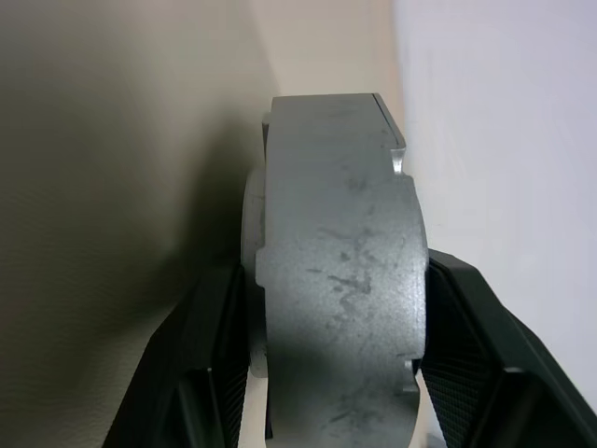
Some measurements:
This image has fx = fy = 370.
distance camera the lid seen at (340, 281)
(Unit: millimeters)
68
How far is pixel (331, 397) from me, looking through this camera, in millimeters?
68
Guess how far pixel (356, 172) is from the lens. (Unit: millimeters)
76
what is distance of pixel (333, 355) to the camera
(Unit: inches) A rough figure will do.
3
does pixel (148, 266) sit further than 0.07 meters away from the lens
yes
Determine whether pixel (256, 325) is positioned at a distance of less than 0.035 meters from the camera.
no
